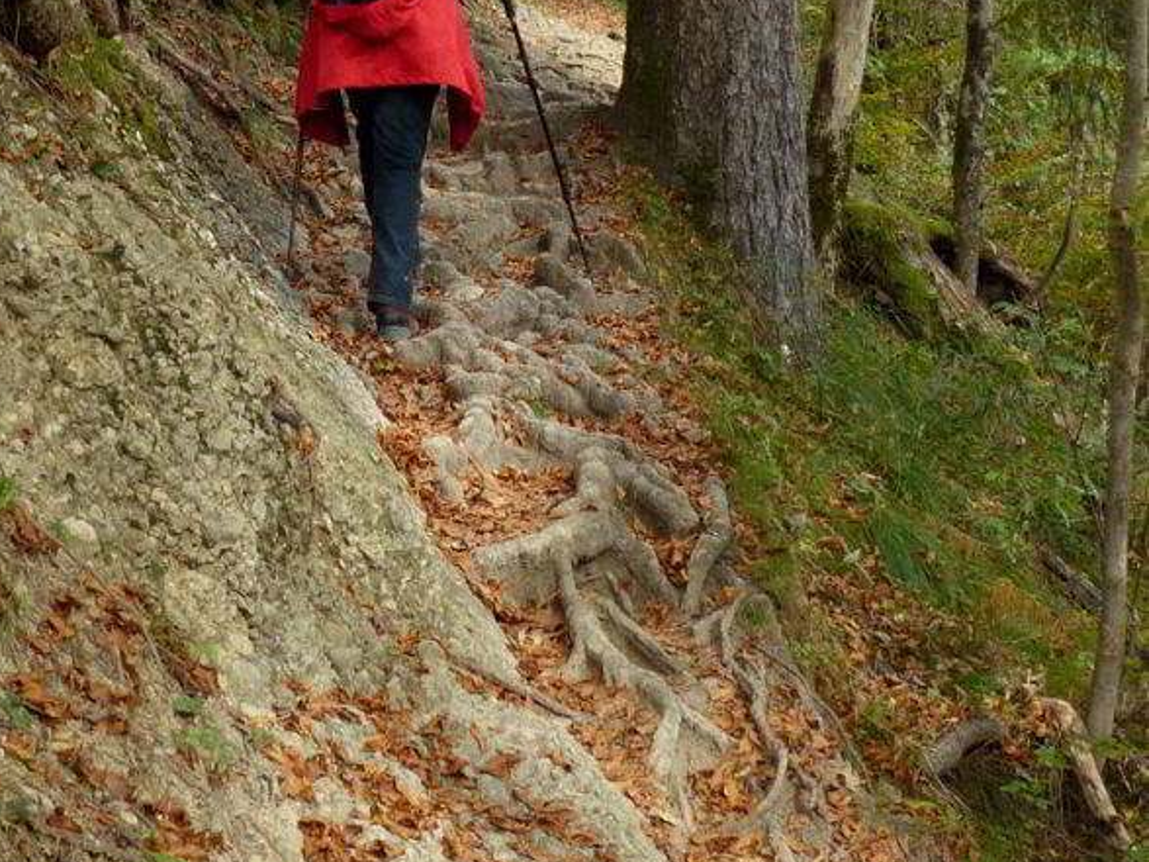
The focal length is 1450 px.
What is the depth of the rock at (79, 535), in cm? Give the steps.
Opposite edges: (60, 524), (100, 544)
Actual size ≈ 12.2 cm
Apparent size = √((100 − 60)² + (544 − 524)²) = 45 px
Depth = focal length × actual size ÷ apparent size = 1450 × 12.2 ÷ 45 = 393.1 cm
